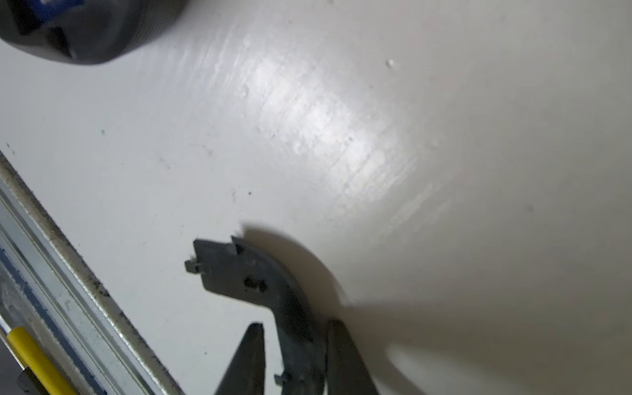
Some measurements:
what is distance between the surface at [349, 212] and the surface at [500, 377]
Measure in centimeters. about 5 centimeters
The surface at [101, 346]: less than 39 centimeters from camera? yes
Distance from the surface at [102, 153] to the surface at [101, 346]? Measure in centimeters. about 11 centimeters
How far does the camera sit from the surface at [102, 153]? Measure in centimeters. about 11 centimeters
Tell me the distance from the camera to the surface at [433, 190]. Measure in centimeters. about 7 centimeters
How far is the surface at [421, 67] from where the picture was taken? Measure in centimeters. about 6 centimeters
depth from camera for the surface at [500, 377]
Measure in centimeters. about 8 centimeters
i need the depth for the surface at [283, 112]
Measure in centimeters. about 8 centimeters
